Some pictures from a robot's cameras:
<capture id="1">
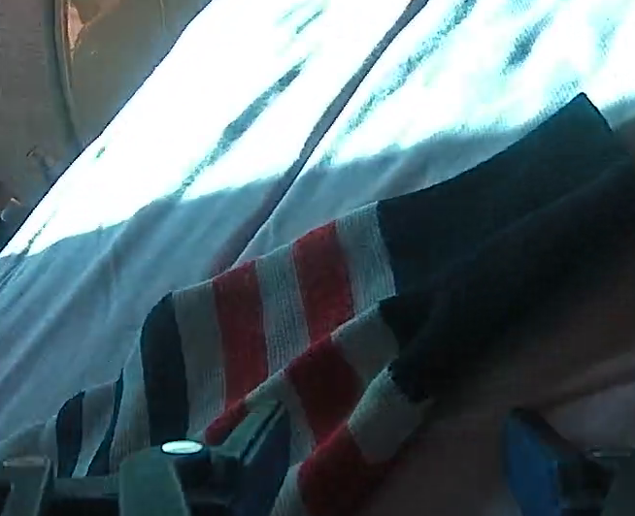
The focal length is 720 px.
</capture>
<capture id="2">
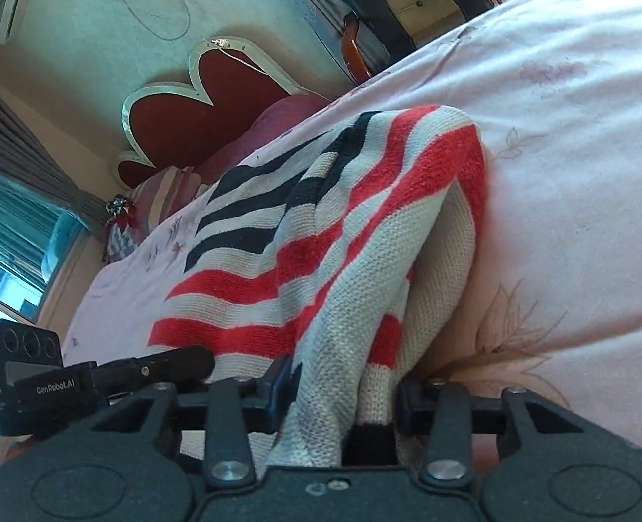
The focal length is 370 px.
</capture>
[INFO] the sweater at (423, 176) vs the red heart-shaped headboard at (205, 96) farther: The red heart-shaped headboard
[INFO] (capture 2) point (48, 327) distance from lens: 171.9 cm
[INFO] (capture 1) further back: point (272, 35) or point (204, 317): Point (272, 35)
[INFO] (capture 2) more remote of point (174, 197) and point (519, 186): Point (174, 197)
